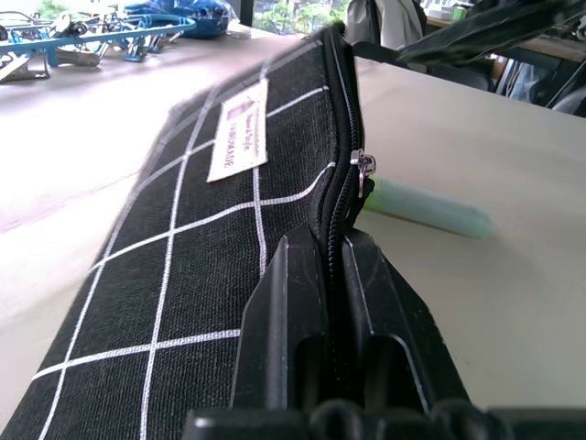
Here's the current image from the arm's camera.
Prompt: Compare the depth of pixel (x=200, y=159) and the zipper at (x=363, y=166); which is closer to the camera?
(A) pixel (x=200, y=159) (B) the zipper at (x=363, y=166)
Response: B

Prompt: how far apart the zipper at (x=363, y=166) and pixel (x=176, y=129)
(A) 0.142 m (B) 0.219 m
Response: A

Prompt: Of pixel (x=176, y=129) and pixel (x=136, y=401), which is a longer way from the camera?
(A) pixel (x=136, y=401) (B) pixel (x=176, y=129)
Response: B

